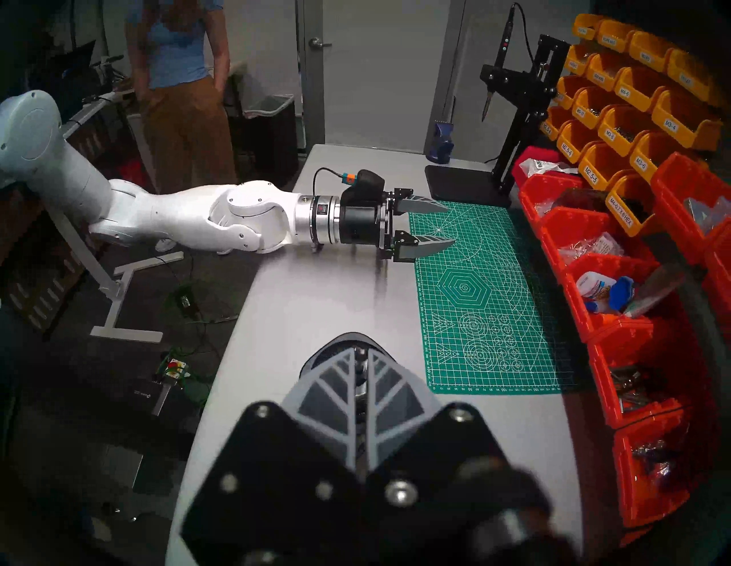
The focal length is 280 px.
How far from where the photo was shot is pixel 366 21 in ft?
5.195

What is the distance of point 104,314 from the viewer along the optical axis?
1.361 m

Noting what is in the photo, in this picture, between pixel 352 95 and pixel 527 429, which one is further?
pixel 352 95

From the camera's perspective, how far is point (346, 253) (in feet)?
1.678

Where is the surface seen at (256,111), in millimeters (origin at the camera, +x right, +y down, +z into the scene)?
(-733, -1186, 1812)

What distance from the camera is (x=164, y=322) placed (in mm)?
1366

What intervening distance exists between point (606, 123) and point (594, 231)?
189mm

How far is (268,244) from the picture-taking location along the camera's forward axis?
1.424ft

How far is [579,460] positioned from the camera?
0.979 feet

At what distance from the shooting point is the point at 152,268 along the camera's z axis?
159.4cm

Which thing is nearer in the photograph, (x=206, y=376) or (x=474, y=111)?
(x=206, y=376)

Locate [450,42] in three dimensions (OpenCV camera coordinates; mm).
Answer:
(609, -1621, 1628)

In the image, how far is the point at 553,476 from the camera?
289 mm

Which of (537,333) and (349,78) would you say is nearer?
(537,333)

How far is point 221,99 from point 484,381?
1.473m

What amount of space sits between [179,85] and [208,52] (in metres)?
1.201

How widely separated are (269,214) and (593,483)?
22.94 inches
